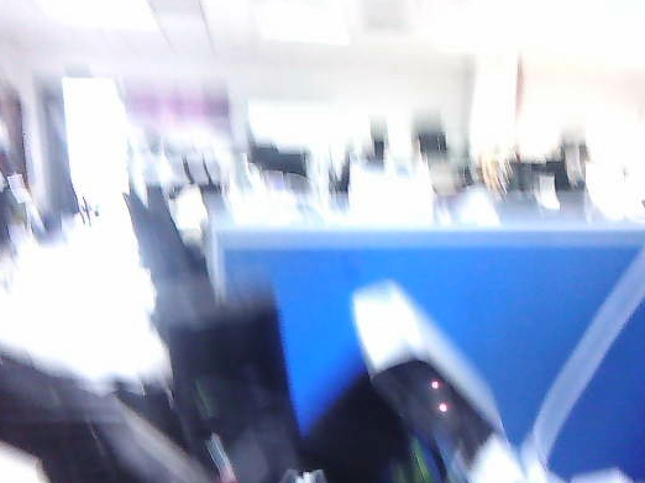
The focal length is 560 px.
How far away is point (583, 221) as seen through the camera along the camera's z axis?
1.923ft

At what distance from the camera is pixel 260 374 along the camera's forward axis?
0.282m

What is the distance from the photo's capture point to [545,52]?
4816 millimetres

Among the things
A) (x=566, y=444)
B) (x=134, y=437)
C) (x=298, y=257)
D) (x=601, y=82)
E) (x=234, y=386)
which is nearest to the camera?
(x=134, y=437)

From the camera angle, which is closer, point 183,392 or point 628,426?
point 183,392

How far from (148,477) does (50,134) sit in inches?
222.68

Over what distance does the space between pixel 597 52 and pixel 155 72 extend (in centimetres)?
391.5

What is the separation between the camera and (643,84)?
471.5 centimetres

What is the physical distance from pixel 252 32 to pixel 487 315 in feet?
15.751

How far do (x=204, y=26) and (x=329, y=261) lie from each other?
15.869 ft

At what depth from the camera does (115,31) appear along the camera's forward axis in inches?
205.23

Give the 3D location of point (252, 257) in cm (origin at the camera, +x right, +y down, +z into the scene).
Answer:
(-6.6, 1.5, 54.1)

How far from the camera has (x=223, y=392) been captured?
0.906 feet

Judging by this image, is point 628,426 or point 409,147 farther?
point 409,147

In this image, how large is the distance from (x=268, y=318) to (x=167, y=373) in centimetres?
5.6

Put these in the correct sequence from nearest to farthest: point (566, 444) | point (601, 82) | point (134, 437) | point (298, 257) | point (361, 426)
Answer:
point (134, 437) < point (361, 426) < point (298, 257) < point (566, 444) < point (601, 82)

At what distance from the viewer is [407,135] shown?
530.9cm

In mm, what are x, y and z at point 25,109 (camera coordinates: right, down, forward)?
(-2629, -1169, 5219)

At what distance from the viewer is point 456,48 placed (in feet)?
16.910

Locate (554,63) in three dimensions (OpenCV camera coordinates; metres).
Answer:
(1.999, -1.535, 4.816)

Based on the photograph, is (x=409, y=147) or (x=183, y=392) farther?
(x=409, y=147)

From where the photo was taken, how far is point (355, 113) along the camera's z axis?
5.337 metres

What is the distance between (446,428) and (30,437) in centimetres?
23.1
